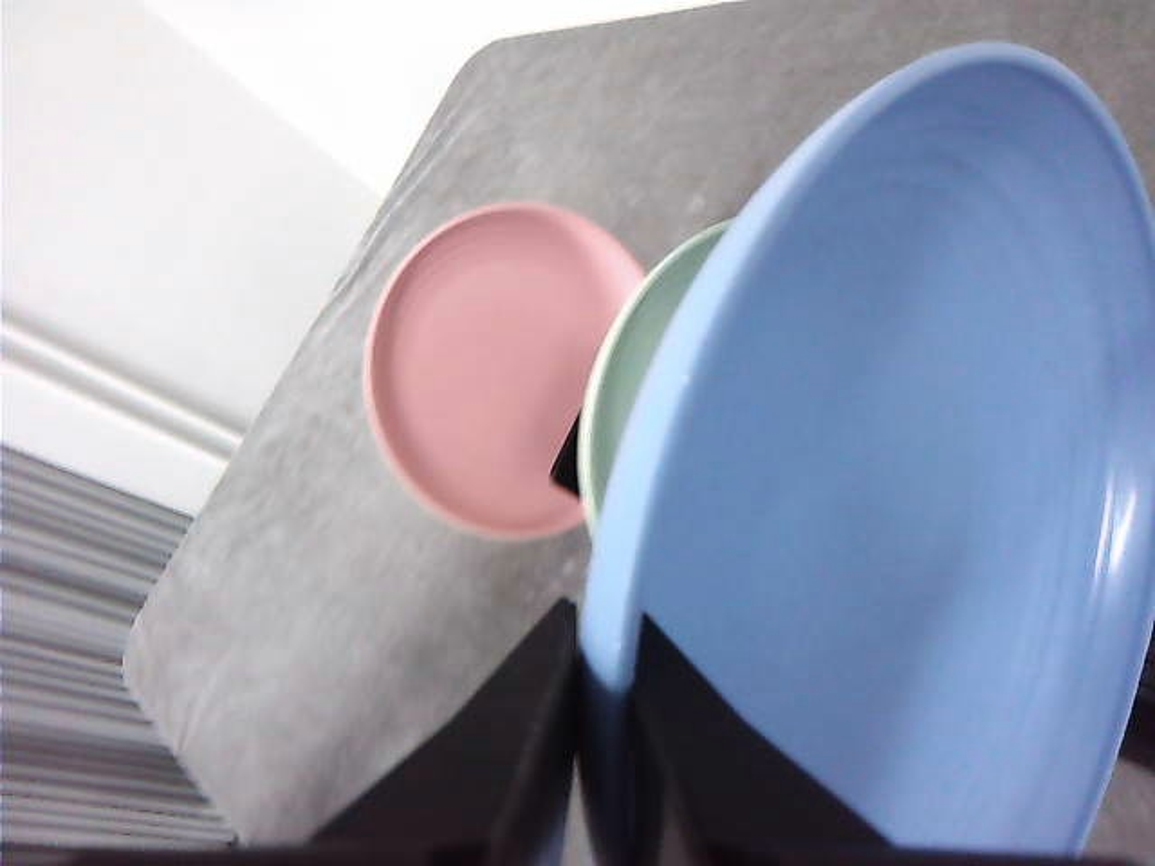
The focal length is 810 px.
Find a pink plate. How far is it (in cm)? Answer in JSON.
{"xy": [495, 314], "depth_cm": 48.9}
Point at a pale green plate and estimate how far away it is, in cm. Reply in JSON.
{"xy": [632, 341], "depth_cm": 32.7}
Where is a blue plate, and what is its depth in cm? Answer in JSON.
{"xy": [879, 500], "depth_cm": 15.8}
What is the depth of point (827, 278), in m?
0.135
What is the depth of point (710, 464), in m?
0.127
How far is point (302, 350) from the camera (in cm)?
87.7
